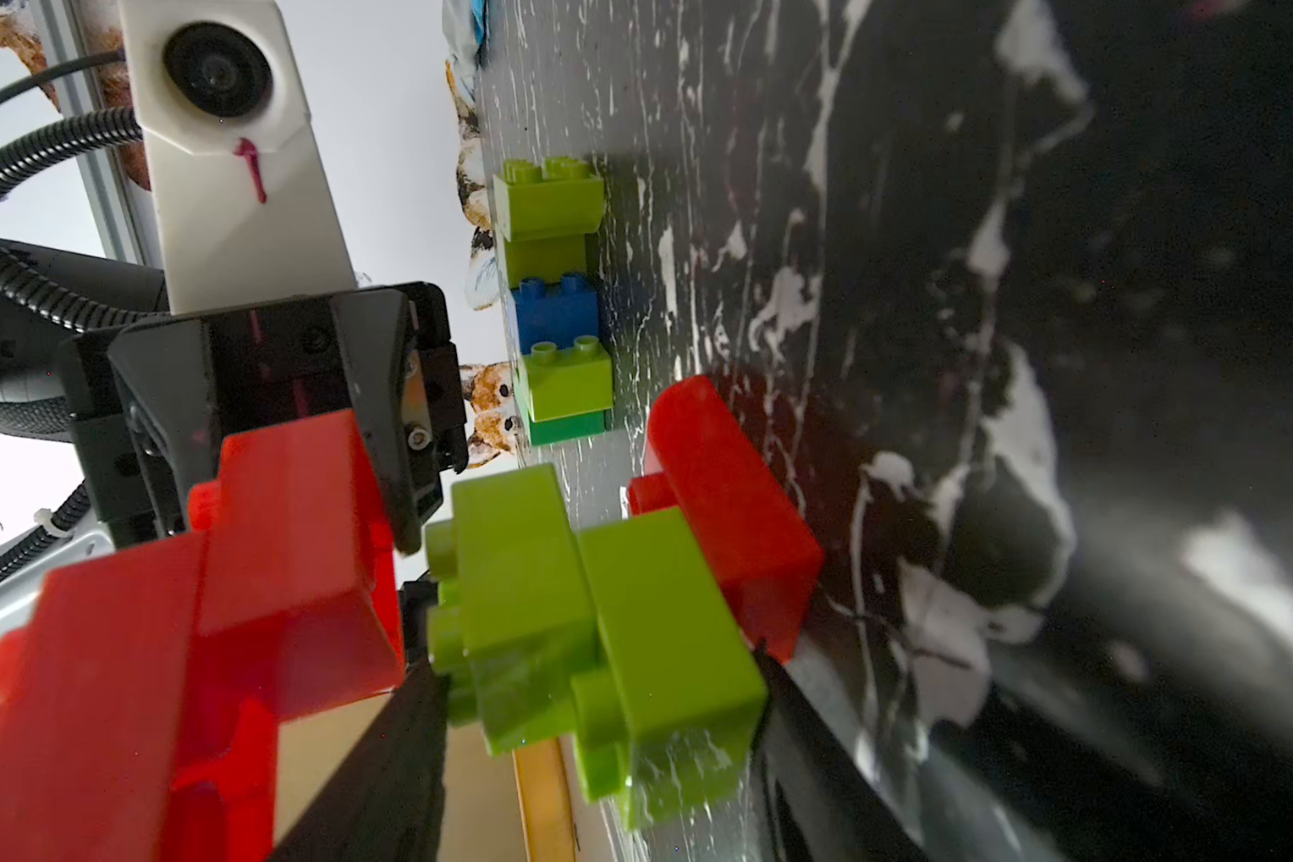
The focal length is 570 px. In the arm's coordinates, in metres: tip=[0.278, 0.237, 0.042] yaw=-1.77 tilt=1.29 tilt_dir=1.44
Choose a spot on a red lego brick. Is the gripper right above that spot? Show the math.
Red lego brick: pixel (762, 553)
Where the gripper would land: (788, 634)
Error right in the image ≈ 0.002 m
Error up in the image ≈ 0.023 m
Image right, in the arm's axes = (cos(yaw), sin(yaw)) = (cos(-1.77), sin(-1.77)) = (-0.198, -0.980)
Image up, in the arm's axes = (-sin(yaw), cos(yaw)) = (0.980, -0.198)
Move = error right × image right + error up × image up = 0.002 × (-0.198, -0.980) + 0.023 × (0.980, -0.198) = (0.022, -0.007) m
New position = tip + move = (0.278, 0.237) + (0.022, -0.007) = (0.300, 0.230) m
Distance to move = √(0.022² + (-0.007)²) = 0.023 m
Lined up (within 0.02 m)? 0.023 ≥ 0.02, so no
